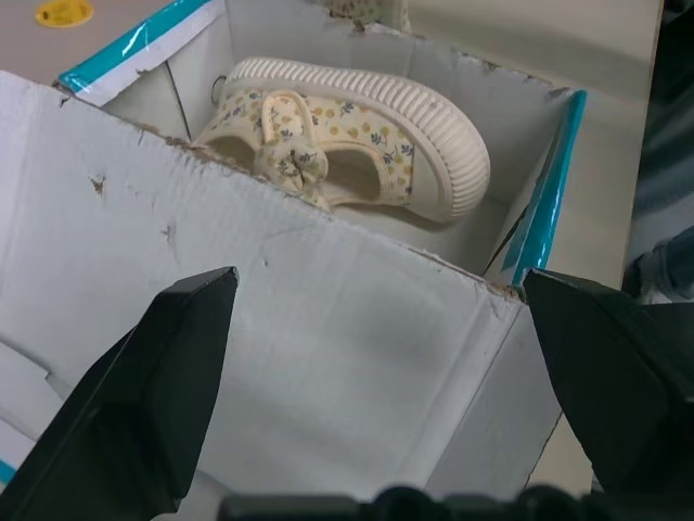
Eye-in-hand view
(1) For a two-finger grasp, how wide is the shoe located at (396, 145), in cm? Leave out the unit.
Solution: 7.3
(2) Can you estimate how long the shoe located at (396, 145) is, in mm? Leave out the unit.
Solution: 156
